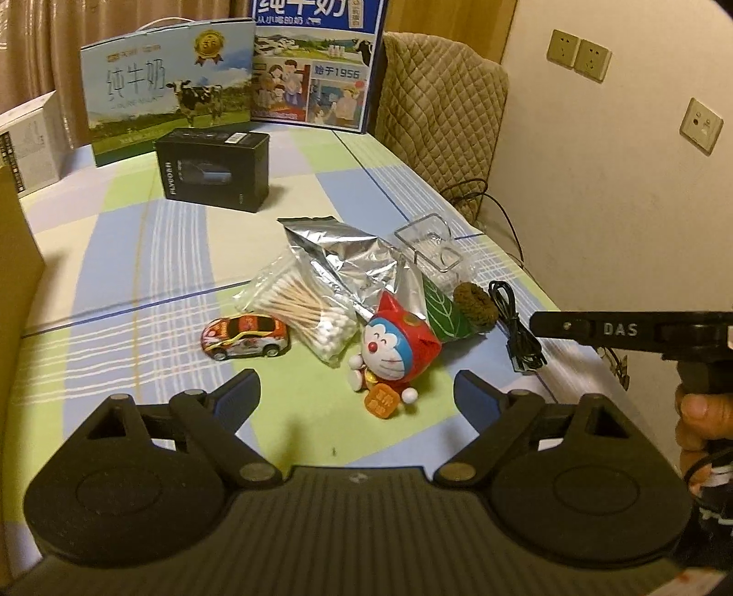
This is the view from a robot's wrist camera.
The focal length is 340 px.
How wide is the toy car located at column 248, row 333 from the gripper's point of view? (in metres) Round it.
0.03
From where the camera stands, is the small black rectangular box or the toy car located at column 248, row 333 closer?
toy car
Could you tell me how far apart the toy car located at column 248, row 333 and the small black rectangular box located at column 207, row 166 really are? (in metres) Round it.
0.20
